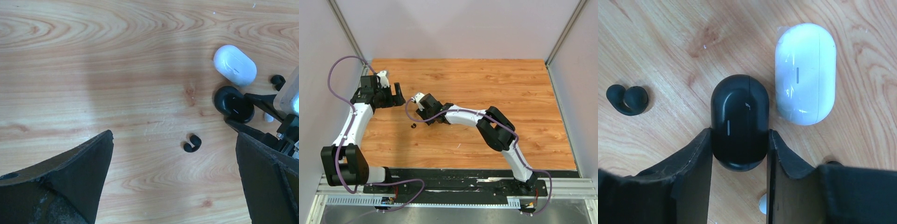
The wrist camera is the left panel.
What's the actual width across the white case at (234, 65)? Looks like 1.6 inches.
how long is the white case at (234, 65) around 2.7 inches
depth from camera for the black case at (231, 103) The camera is 11.7 inches from the black case at (231, 103).
